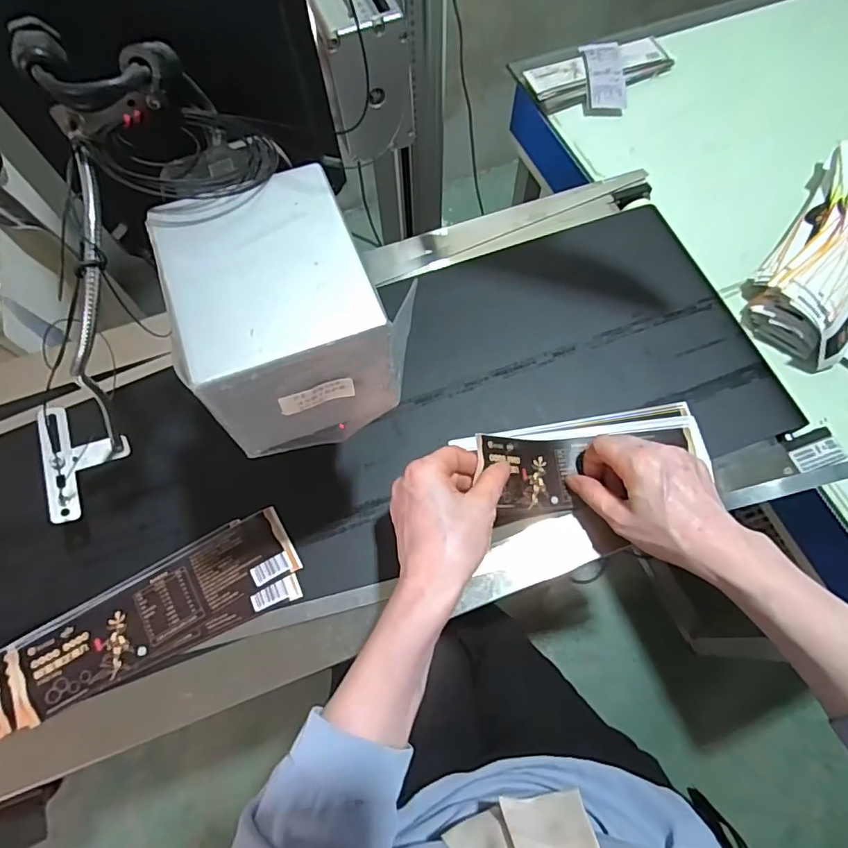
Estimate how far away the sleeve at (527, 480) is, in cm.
45.6
